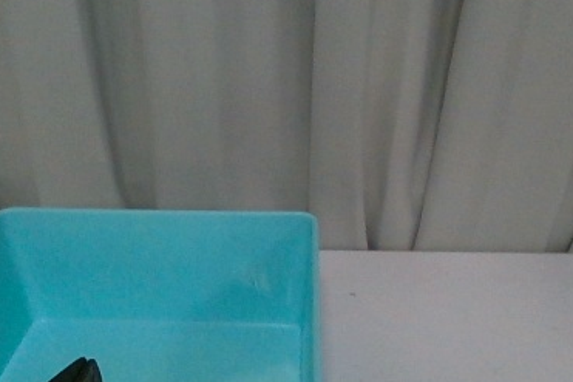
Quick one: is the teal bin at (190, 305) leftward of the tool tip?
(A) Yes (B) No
A
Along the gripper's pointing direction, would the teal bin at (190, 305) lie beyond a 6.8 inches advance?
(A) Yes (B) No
A
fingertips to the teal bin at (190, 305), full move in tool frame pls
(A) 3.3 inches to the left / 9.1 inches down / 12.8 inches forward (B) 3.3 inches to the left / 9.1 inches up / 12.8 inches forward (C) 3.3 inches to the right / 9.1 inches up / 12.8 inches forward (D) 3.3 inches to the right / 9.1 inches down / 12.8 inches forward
A
